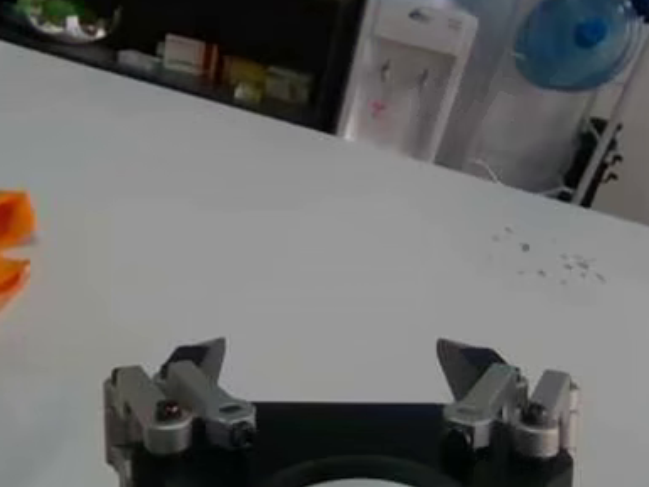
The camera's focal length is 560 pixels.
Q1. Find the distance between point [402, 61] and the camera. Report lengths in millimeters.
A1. 1502

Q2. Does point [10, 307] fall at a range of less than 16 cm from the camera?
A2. no

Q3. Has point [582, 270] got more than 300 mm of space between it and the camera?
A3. yes

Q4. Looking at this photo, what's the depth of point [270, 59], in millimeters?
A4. 1895

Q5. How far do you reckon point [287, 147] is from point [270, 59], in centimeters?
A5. 138.2

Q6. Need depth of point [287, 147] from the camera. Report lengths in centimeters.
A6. 62.4

